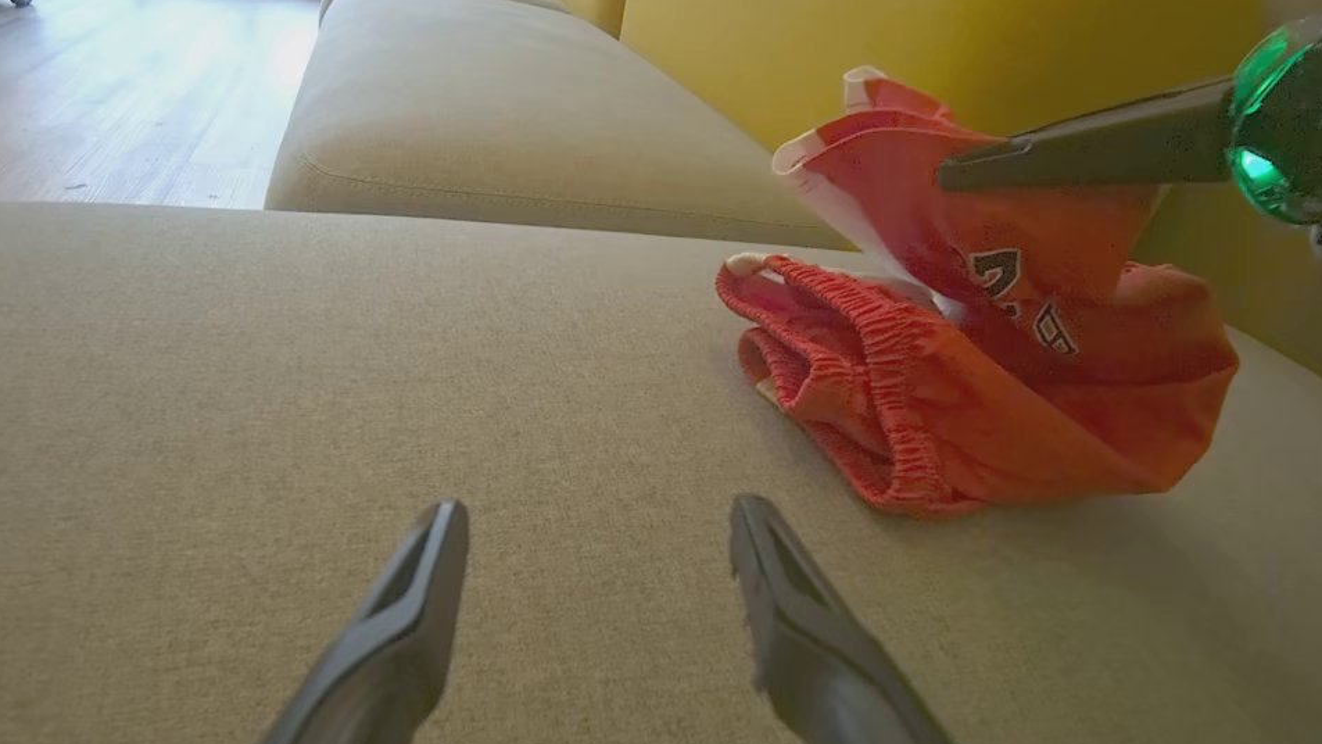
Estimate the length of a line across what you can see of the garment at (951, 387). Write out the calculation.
True size ≈ 12.2 cm
Endpoints: (899, 514), (1033, 191)
Size in pixels = √((1033 - 899)² + (514 - 191)²) = 350 px
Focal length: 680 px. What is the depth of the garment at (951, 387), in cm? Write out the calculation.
Depth = focal length · true size / size in pixels = 680 · 12.2 / 350 = 23.7 cm
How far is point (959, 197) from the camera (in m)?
0.240
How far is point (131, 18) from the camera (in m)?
2.212
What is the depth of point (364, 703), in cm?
7.3
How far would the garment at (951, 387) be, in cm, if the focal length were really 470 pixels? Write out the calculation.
Depth = focal length · true size / size in pixels = 470 · 12.2 / 350 = 16.4 cm
